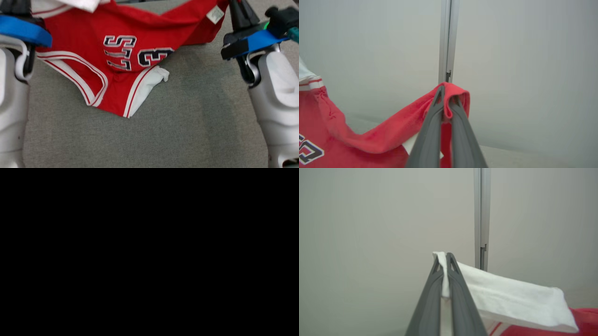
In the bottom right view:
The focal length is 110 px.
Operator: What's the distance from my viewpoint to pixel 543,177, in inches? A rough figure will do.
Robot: Around 19 inches.
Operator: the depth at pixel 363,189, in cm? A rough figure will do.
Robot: It's roughly 36 centimetres from the lens.
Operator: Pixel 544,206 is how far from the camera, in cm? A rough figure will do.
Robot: Close to 52 centimetres.
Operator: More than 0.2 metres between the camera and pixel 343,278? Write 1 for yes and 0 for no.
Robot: 1
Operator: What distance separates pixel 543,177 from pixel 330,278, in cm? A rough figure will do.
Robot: Roughly 96 centimetres in a straight line.
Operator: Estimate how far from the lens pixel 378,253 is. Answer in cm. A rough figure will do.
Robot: I'd say 43 centimetres.
